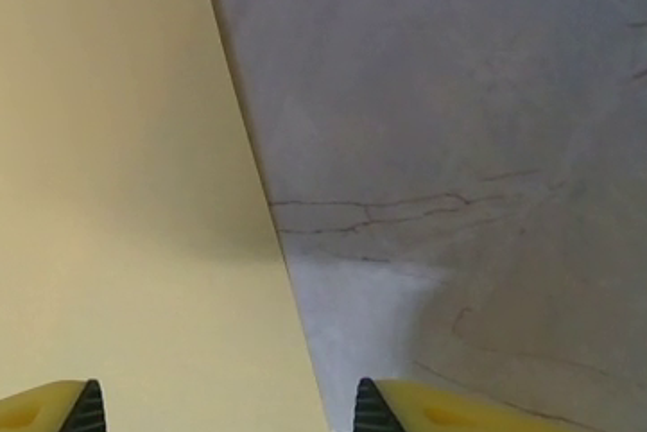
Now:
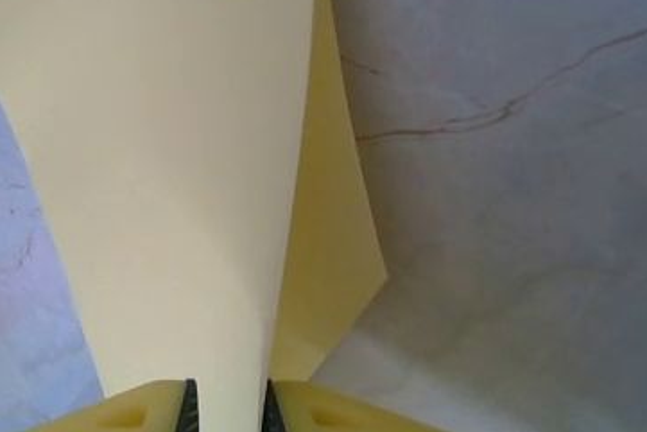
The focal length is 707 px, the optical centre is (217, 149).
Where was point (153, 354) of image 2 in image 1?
out of view
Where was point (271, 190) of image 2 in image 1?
out of view
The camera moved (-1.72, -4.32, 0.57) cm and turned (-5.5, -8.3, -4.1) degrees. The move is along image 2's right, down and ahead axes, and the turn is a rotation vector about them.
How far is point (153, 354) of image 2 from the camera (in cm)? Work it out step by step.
In image 1: out of view, so can't triangulate
Depth ≈ 15.2 cm
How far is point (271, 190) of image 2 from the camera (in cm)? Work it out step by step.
In image 1: out of view, so can't triangulate
Depth ≈ 10.3 cm
